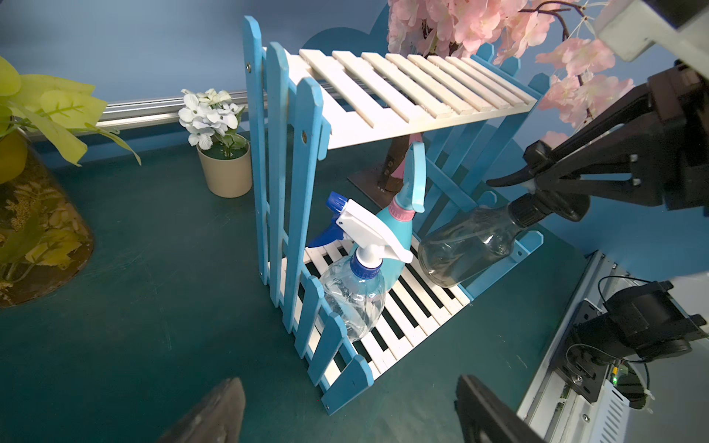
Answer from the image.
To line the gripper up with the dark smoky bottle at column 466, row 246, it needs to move 15 centimeters to the right.
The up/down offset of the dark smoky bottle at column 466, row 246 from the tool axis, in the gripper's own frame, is 7 centimeters down.
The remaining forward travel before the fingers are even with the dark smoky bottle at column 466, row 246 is 21 centimeters.
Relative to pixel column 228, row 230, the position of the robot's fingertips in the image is lower.
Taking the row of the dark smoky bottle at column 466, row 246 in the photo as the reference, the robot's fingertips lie below it.
